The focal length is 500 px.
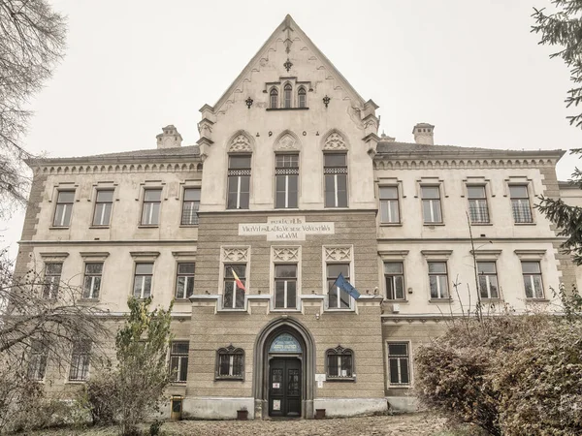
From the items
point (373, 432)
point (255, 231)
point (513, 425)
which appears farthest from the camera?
point (255, 231)

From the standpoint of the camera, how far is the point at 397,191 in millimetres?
26547

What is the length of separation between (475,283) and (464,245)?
6.43ft

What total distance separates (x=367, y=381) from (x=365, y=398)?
0.72 meters

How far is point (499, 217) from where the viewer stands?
25.7 meters

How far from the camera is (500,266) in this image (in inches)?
974

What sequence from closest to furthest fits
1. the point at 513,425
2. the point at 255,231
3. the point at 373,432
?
the point at 513,425, the point at 373,432, the point at 255,231

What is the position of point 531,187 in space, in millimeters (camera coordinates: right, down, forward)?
(12705, -1617, 26250)

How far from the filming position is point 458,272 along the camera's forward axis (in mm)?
24750

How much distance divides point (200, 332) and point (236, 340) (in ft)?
5.50

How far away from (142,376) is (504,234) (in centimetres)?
1879

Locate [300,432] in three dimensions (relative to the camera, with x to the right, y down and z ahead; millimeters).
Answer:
(319, 7438, 17172)

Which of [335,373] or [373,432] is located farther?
[335,373]

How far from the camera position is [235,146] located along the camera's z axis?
2573cm

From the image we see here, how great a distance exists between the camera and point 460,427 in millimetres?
14406

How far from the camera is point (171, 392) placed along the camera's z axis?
23.2m

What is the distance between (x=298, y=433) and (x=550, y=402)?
1107 cm

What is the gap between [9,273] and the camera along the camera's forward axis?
11.5m

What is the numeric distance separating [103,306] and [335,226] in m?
12.4

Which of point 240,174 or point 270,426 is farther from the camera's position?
point 240,174

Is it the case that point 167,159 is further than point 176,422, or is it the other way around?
point 167,159

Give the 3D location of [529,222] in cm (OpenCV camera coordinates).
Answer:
(1227, 22, 2556)

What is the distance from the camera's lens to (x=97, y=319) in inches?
556
